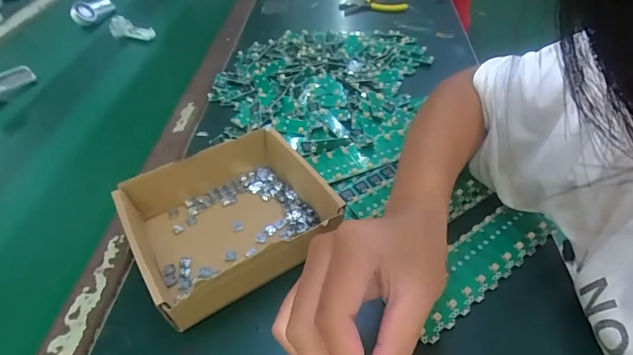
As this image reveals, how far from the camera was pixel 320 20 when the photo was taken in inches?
30.78

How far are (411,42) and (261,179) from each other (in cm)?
37.9

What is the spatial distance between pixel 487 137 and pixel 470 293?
5.61 inches

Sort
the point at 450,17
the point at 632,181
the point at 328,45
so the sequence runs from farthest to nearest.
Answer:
1. the point at 450,17
2. the point at 328,45
3. the point at 632,181

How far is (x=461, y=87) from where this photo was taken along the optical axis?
0.391 metres

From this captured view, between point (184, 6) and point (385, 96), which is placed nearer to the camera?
point (385, 96)

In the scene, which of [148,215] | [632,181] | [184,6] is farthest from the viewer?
[184,6]

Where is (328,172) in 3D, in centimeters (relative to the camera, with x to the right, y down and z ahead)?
(1.4, -0.6, 42.0)

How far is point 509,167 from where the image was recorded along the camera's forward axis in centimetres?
34.6

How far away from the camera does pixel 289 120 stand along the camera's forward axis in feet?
1.584

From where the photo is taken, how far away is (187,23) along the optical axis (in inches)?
47.22

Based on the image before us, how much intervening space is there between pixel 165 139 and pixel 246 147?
0.132 metres

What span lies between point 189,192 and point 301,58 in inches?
11.10

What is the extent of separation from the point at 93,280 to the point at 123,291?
34 millimetres

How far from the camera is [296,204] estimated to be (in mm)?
386

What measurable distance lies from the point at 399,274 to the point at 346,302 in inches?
1.50

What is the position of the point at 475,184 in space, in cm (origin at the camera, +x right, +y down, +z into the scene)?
(16.8, 0.7, 39.9)

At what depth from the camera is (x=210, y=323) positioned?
311 mm

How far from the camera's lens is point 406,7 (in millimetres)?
730

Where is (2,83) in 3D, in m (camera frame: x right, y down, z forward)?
(-0.461, -0.138, 0.556)

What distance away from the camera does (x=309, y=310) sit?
0.603 feet

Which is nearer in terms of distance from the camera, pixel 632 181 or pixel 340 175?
pixel 632 181

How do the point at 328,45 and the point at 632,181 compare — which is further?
the point at 328,45
